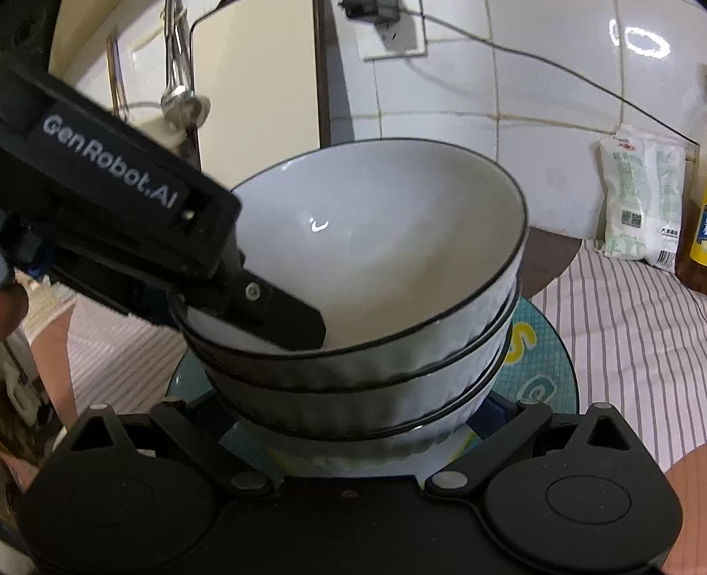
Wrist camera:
Give the depth of the point at <151, 101> relative to the camera. Measure in m. Return JSON.
Answer:
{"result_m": 0.550}
Give the depth of the point at <251, 153> relative to the camera. Measure in m. Return JSON.
Answer:
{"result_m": 0.444}
Give the depth of the point at <347, 32> relative to the camera. Measure in m. Return JSON.
Answer:
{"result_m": 0.333}
Give the depth of the point at <370, 488> relative to the camera. Measure in m. Return JSON.
Answer:
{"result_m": 0.055}
Give the depth of the point at <164, 315> relative to the camera. Measure in m. Return JSON.
Answer:
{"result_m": 0.124}
Give the depth of the point at <505, 56> relative to the camera. Measure in m. Return JSON.
Answer:
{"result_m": 0.271}
I want to know how far the point at <171, 490> is from the camera. Measure in m. Return JSON.
Answer:
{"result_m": 0.047}
